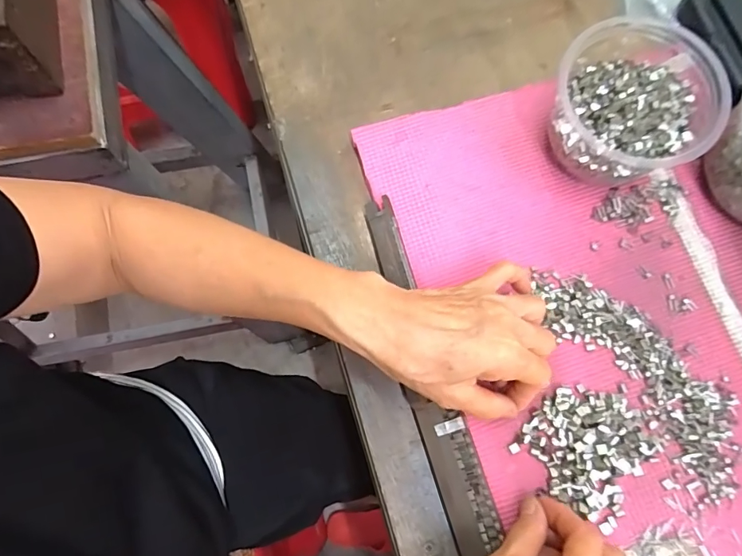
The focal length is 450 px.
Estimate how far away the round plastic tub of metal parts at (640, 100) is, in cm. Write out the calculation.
Opposite edges: (553, 102), (732, 102)
Actual span ≈ 13.6 cm
Apparent span = 732 - 553 = 179 px
Depth = focal length × actual span / apparent span = 450 × 13.6 / 179 = 34.2 cm
